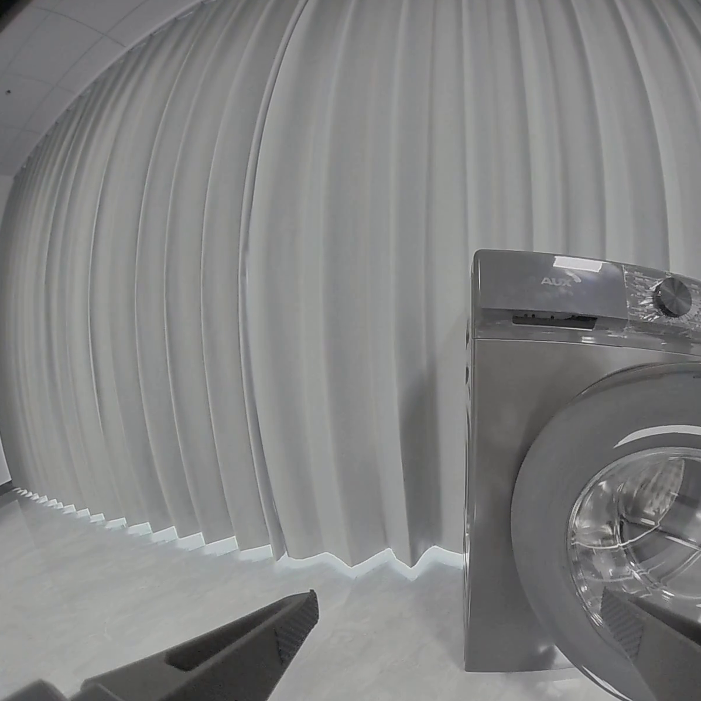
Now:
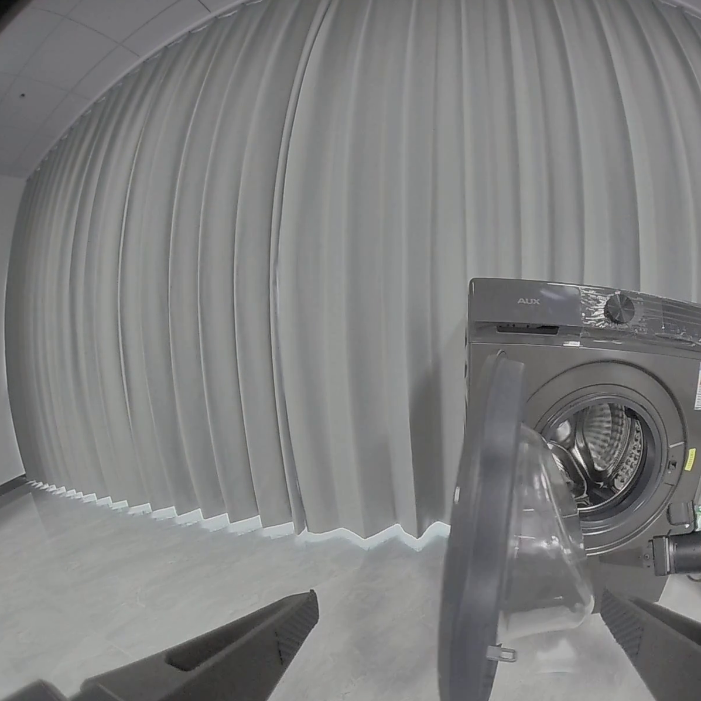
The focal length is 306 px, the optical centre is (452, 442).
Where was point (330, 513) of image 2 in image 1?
[311, 537]
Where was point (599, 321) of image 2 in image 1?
[648, 312]
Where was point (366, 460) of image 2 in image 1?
[350, 479]
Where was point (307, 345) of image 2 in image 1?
[281, 345]
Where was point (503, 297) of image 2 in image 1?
[521, 276]
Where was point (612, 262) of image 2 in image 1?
[636, 252]
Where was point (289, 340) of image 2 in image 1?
[259, 339]
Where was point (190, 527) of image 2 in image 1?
[165, 546]
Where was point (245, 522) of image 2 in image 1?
[220, 543]
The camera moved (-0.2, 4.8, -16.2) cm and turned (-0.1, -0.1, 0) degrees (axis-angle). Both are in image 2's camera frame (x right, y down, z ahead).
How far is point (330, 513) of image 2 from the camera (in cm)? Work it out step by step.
Same point in image 1: (311, 537)
Lens distortion: too large to triangulate
Estimated depth ~ 115.1 cm
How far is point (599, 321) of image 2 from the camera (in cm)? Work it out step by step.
Same point in image 1: (648, 312)
Lens distortion: too large to triangulate
Estimated depth ~ 53.6 cm
